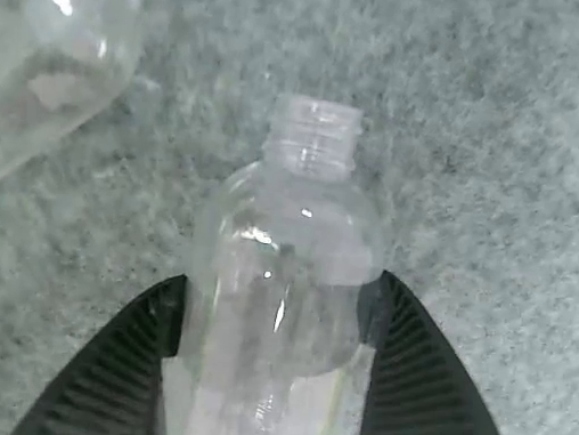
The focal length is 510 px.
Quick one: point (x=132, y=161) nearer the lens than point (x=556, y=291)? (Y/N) Y
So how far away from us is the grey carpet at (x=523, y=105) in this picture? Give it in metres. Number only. 0.139
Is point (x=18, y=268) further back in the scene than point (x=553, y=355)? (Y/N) N
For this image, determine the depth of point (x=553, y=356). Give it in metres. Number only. 0.173
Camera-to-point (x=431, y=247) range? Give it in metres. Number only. 0.148
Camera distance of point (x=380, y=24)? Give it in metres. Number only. 0.124
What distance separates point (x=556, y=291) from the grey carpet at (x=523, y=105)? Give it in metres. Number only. 0.062
